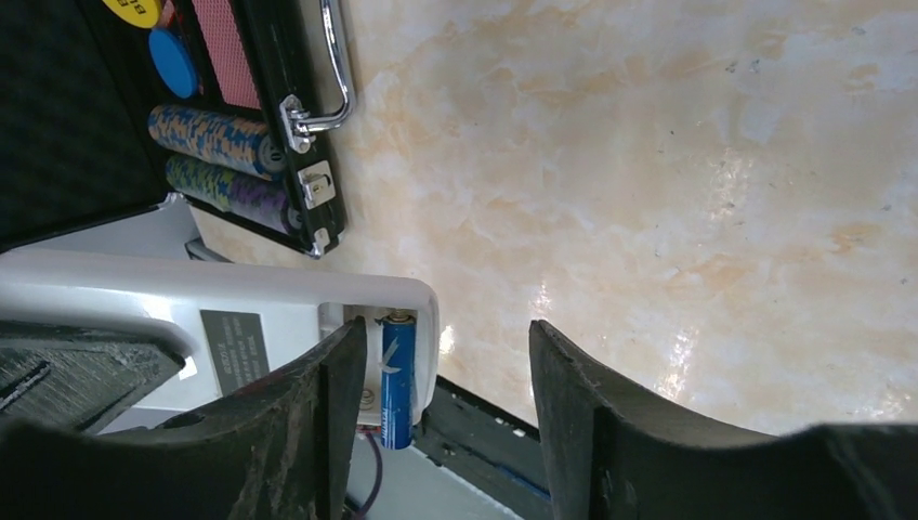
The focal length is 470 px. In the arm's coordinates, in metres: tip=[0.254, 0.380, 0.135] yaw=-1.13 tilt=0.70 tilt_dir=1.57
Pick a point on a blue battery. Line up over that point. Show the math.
Blue battery: pixel (397, 375)
Where the gripper would land: (446, 327)
Error right in the picture ≈ -0.005 m
Error up in the picture ≈ -0.009 m
Picture right, in the arm's axes = (cos(yaw), sin(yaw)) = (cos(-1.13), sin(-1.13)) = (0.427, -0.904)
Picture up, in the arm's axes = (-sin(yaw), cos(yaw)) = (0.904, 0.427)
Move = error right × picture right + error up × picture up = -0.005 × (0.427, -0.904) + (-0.009) × (0.904, 0.427) = (-0.010, 0.001) m
Target = tip + move = (0.254, 0.380) + (-0.010, 0.001) = (0.244, 0.381) m
Distance to move = √((-0.010)² + 0.001²) = 0.010 m
Lined up to begin with (within 0.02 m)? 0.010 < 0.02, so yes
